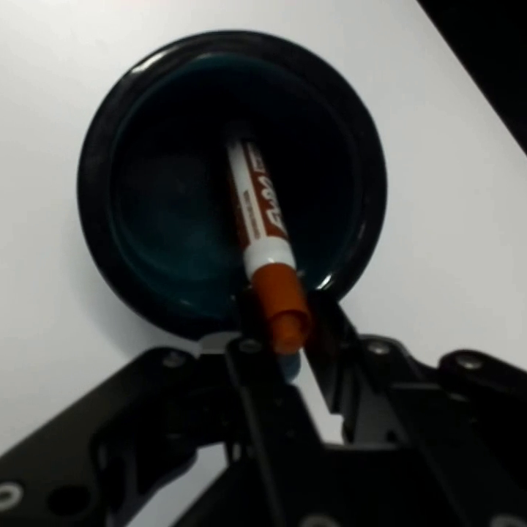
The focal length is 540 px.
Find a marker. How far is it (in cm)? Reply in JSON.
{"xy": [258, 197], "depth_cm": 17.9}
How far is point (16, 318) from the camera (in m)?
0.26
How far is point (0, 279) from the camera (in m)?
0.25
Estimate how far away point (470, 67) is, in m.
0.32
